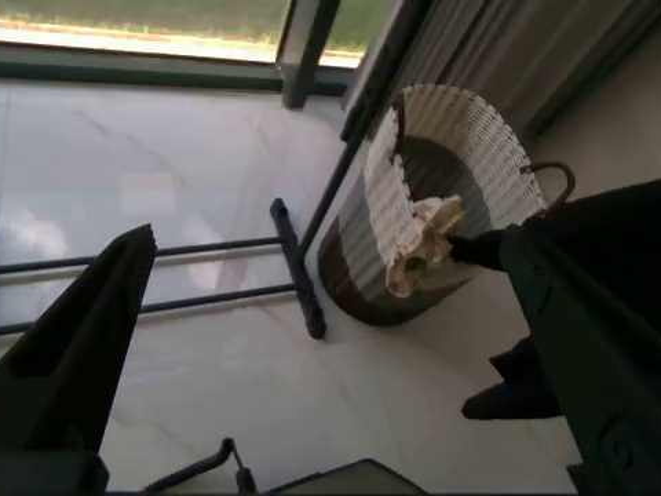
Camera-to-surface at (397,358) range (mm)?
Answer:
The z-distance from the camera to the surface at (397,358) is 1145 mm.
Camera-to-surface at (328,332) range (mm)?
Answer:
The z-distance from the camera to the surface at (328,332) is 1114 mm.
Camera-to-surface at (88,248) range (mm)?
Answer:
The z-distance from the camera to the surface at (88,248) is 1004 mm.
